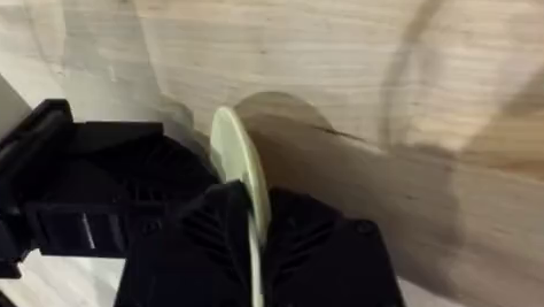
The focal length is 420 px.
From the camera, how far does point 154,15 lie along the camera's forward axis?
0.864 feet

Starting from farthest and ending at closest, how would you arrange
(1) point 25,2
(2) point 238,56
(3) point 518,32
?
(1) point 25,2 → (2) point 238,56 → (3) point 518,32

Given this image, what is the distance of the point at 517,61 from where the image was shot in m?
0.153

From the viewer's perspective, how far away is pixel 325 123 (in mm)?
210

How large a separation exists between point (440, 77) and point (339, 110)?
0.159 ft

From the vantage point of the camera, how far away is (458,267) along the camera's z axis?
0.190m

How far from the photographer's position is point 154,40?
27.1 cm

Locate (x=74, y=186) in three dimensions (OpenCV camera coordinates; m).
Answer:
(-0.104, 0.017, 0.216)

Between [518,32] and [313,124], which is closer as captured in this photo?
[518,32]

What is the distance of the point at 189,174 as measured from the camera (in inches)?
9.74

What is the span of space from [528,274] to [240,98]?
160 mm

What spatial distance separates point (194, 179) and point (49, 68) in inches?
8.59

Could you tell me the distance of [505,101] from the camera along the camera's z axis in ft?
0.522

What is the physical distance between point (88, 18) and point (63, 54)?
0.190ft

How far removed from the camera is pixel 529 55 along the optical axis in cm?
15.1

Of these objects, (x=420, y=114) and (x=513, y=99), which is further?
(x=420, y=114)

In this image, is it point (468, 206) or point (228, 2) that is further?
point (228, 2)

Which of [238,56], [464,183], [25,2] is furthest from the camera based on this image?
[25,2]

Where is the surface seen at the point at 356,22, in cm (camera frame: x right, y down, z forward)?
(3.6, -5.7, 18.5)

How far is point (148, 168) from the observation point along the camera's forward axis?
244mm

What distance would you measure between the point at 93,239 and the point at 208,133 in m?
0.093

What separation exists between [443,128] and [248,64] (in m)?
0.106

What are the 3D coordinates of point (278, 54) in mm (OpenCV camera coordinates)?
(3, -50, 215)
